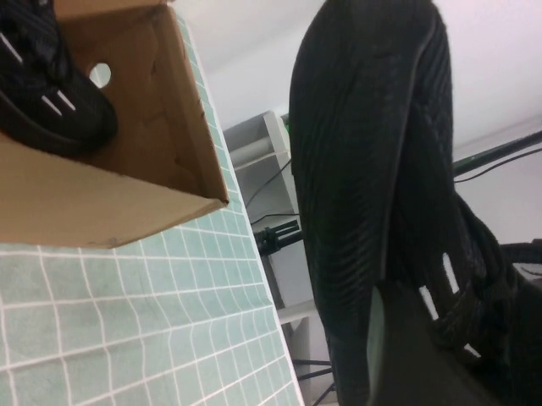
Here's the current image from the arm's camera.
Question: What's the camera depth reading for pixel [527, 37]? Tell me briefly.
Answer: The depth of pixel [527, 37] is 4.1ft.

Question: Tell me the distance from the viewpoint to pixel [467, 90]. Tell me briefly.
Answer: The camera's distance to pixel [467, 90] comes out to 4.7ft.

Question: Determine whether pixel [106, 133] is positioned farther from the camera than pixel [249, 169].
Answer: No.

